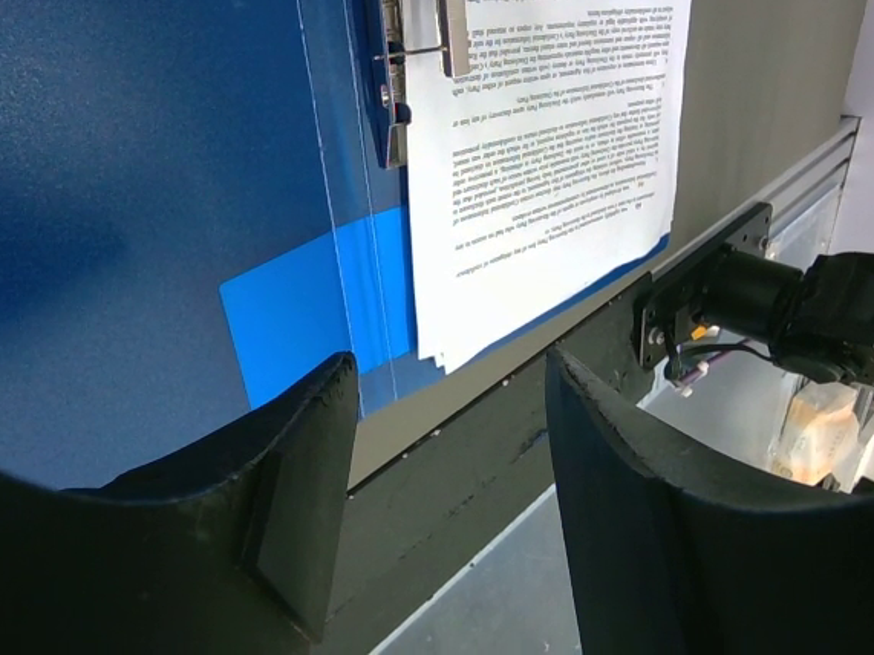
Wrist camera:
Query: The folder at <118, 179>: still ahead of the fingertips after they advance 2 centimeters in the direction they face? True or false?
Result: True
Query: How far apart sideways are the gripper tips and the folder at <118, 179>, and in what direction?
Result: Left 9.7 centimeters
